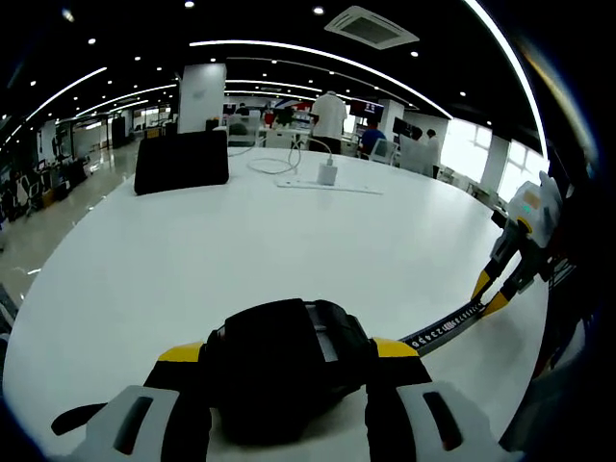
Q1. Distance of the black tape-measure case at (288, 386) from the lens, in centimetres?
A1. 5.9 centimetres

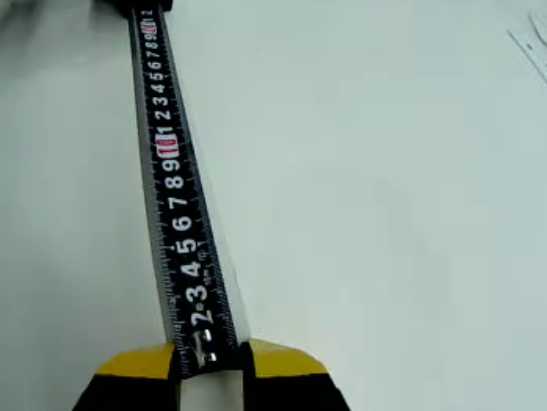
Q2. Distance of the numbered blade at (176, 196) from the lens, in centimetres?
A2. 14.1 centimetres

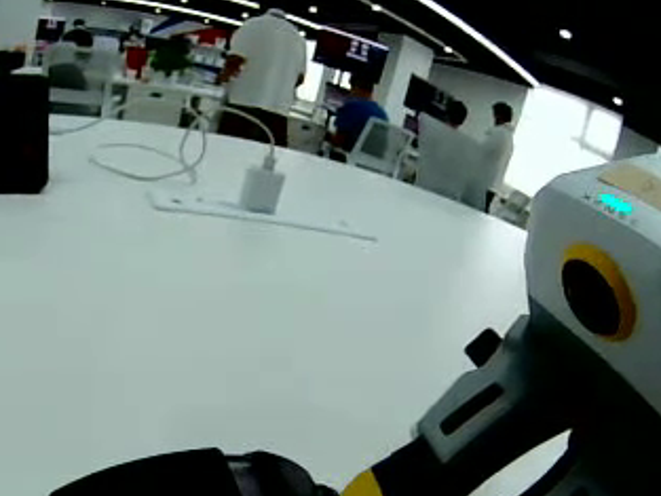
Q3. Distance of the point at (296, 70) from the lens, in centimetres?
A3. 329.3 centimetres

